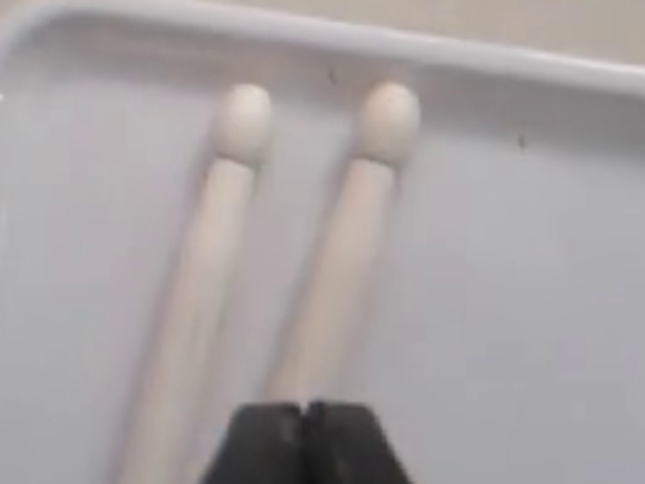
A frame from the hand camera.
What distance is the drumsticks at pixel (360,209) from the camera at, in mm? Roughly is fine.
276mm.
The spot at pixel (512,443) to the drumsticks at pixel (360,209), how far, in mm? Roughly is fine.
61mm.
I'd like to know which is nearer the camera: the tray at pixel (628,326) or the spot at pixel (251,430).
The spot at pixel (251,430).
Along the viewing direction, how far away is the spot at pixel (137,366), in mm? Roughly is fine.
281mm.
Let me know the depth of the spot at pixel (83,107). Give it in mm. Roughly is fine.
284mm.
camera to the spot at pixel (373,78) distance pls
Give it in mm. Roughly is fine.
275mm.
